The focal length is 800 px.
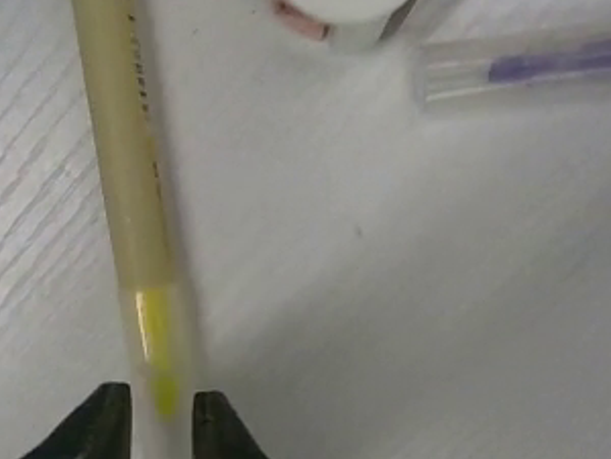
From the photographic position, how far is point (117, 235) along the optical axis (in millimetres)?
149

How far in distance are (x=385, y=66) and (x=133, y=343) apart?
0.233 feet

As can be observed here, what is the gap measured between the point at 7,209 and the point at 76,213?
14 mm

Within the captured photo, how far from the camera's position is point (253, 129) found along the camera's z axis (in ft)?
0.51

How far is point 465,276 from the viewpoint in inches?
6.21

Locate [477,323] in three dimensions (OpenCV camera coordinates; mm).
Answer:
(33, 18, 158)

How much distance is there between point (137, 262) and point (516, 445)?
82 millimetres

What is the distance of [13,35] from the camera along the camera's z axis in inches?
5.99

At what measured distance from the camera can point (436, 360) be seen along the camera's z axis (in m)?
0.16

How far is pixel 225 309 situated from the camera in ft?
0.51

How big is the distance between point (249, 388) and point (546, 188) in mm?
68

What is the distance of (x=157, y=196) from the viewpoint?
0.15m

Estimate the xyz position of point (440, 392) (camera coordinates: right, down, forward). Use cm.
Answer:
(2.6, 3.2, 15.9)

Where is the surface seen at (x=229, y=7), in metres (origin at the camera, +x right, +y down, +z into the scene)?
(-0.015, -0.041, 0.154)

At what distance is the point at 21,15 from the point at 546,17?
9.8 cm

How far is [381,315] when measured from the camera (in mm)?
158

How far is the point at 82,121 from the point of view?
15.4 centimetres

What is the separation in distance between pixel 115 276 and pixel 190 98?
3.7cm
